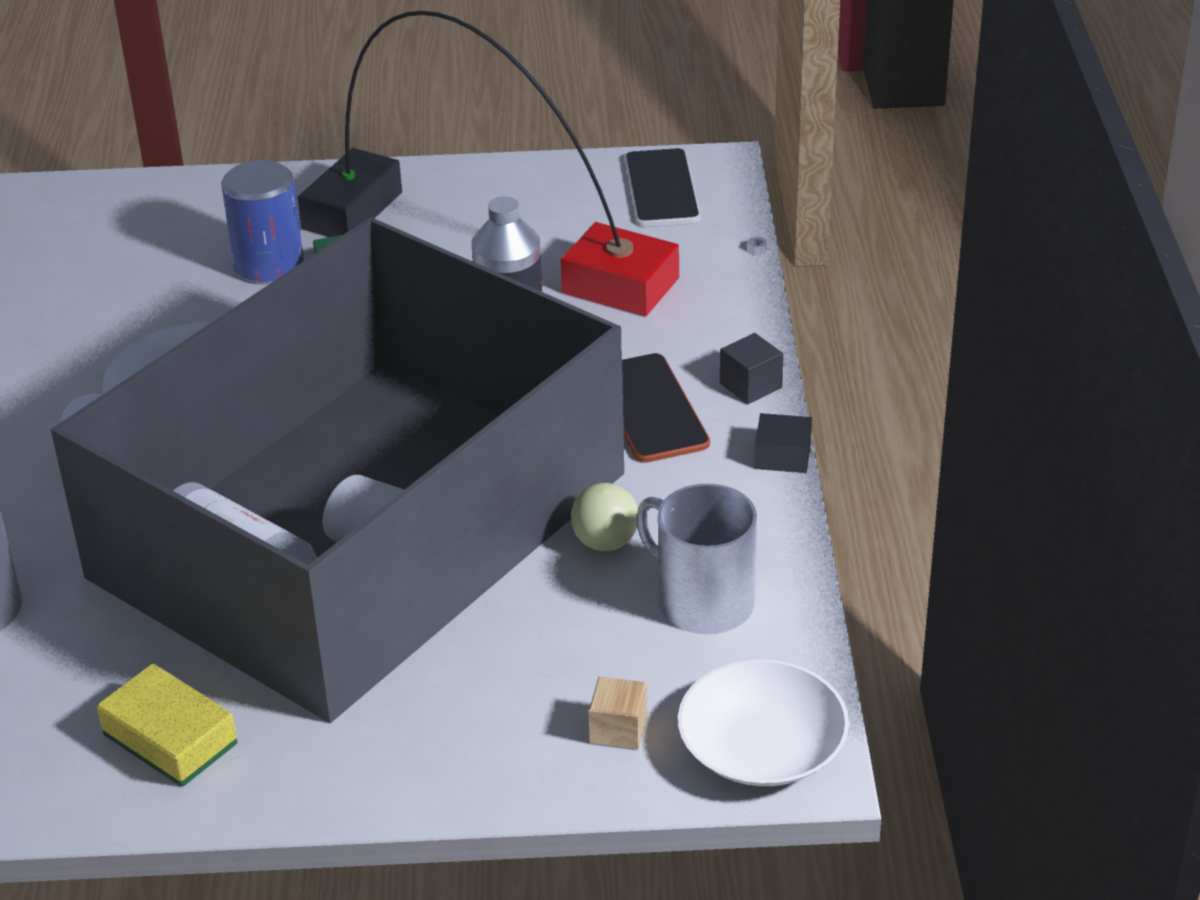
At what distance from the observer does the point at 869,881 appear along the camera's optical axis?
2.885 m

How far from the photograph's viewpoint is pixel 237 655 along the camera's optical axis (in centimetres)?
191.2

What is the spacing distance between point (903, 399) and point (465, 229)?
1381mm

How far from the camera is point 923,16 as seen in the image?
423.2 centimetres

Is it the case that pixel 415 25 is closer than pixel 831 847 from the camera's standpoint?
No

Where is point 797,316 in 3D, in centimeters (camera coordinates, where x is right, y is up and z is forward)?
(33.5, 22.6, 383.8)

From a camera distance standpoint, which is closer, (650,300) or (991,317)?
(650,300)

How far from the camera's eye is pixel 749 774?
5.941 feet

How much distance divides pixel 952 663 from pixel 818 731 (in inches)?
41.76

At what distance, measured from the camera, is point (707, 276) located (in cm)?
235.8

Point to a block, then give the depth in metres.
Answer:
(618, 712), 1.818 metres

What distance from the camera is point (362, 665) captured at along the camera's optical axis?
6.158 ft

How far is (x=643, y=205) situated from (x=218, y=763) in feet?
2.877

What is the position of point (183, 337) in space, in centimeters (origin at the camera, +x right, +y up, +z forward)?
(-41.9, 11.3, 227.7)

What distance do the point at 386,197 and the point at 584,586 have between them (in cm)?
65.3

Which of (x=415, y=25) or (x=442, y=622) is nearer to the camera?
(x=442, y=622)

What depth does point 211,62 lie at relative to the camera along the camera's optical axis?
4.560 m

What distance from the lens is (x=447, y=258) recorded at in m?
2.102
